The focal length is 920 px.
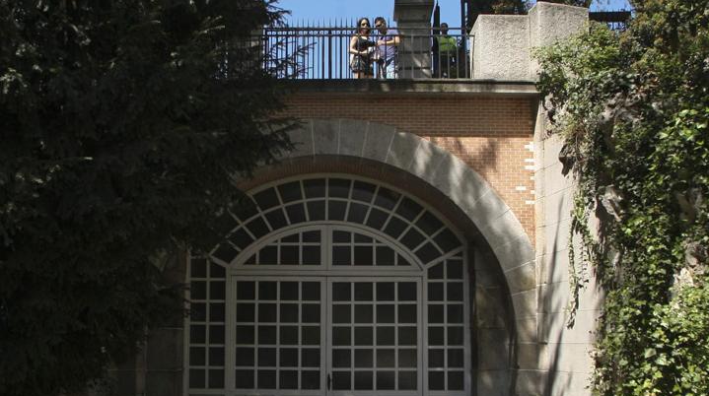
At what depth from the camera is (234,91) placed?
6.39 metres

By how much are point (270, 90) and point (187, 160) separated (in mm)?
951

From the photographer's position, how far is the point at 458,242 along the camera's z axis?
37.7 feet

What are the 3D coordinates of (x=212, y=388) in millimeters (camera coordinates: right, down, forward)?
(-1764, 2369, 11264)

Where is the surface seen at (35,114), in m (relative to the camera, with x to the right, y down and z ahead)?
(-1.89, -0.49, 5.36)

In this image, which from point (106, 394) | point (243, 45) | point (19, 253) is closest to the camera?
point (19, 253)

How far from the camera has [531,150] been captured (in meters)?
10.8

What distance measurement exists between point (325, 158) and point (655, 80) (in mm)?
4153

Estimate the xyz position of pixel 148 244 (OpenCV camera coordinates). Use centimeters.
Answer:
(-133, 30, 587)

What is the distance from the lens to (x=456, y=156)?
1076 centimetres

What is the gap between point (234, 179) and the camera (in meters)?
10.3

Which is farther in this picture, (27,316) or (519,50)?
(519,50)

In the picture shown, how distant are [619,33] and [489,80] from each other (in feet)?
5.47

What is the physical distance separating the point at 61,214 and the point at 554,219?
6120 mm

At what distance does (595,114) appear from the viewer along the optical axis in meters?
8.47

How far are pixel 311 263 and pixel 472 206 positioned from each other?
218 cm

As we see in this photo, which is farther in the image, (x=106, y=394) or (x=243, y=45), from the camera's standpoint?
(x=106, y=394)

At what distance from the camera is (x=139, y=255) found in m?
5.80

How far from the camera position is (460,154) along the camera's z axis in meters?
10.8

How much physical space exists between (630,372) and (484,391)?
3.77 m

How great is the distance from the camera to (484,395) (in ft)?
35.9

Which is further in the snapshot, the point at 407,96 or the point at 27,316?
the point at 407,96

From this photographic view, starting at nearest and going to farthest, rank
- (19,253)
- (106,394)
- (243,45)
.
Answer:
(19,253) → (243,45) → (106,394)
